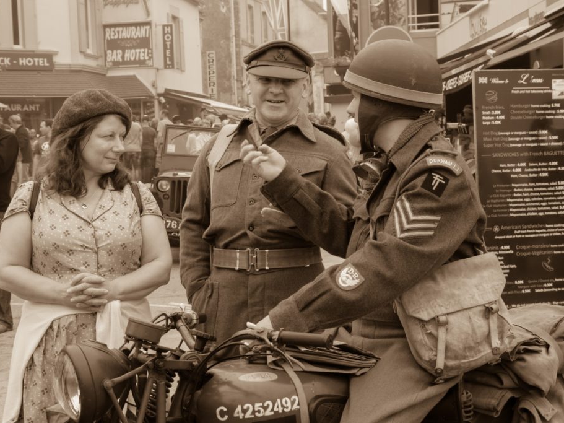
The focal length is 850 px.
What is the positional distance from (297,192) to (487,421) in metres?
0.98

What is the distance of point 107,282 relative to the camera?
3.42 meters

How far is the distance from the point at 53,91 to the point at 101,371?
3081 cm

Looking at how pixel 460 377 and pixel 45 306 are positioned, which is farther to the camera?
pixel 45 306

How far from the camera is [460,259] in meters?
2.35

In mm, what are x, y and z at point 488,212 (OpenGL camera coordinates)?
(1666, -5, -6853)

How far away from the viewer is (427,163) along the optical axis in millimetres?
2322

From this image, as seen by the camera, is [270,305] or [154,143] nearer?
[270,305]

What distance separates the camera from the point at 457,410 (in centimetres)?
236

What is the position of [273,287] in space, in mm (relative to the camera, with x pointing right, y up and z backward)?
(-36, -317, -3527)

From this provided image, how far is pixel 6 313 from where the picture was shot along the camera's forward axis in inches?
315

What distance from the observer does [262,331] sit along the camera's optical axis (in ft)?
7.39

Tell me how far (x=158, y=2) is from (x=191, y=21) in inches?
257

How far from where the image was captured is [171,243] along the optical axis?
13.1m

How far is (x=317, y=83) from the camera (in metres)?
44.5

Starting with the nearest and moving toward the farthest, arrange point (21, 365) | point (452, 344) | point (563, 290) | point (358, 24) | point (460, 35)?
1. point (452, 344)
2. point (21, 365)
3. point (563, 290)
4. point (460, 35)
5. point (358, 24)

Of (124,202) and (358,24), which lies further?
(358,24)

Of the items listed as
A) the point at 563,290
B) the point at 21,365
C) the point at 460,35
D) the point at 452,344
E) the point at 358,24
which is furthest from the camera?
the point at 358,24

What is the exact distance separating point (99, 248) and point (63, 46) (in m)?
31.1

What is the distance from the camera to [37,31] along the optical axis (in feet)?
105

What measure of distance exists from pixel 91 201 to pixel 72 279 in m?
0.35

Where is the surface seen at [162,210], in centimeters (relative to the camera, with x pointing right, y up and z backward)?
(-180, 1, -1275)

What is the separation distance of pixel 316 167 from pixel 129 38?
33.3 m
